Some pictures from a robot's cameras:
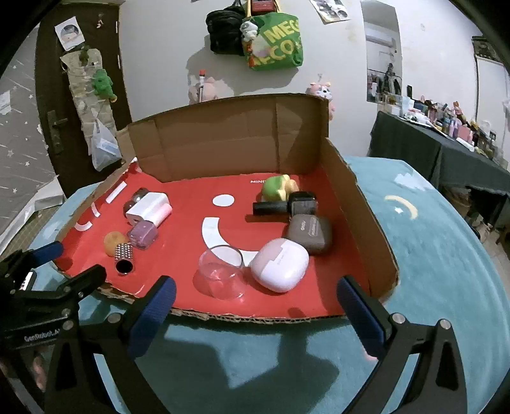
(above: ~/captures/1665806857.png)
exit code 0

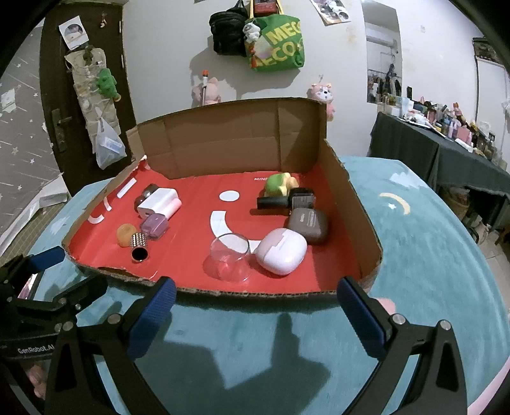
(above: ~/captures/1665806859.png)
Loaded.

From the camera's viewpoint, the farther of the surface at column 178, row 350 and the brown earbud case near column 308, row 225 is the brown earbud case near column 308, row 225.
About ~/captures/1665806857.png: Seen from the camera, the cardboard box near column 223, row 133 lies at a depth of 0.296 meters.
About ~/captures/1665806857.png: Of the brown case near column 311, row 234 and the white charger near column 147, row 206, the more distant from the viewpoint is the white charger.
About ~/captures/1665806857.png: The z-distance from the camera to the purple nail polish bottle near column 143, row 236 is 0.212 meters.
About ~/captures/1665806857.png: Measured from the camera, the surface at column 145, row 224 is 0.227 meters away.
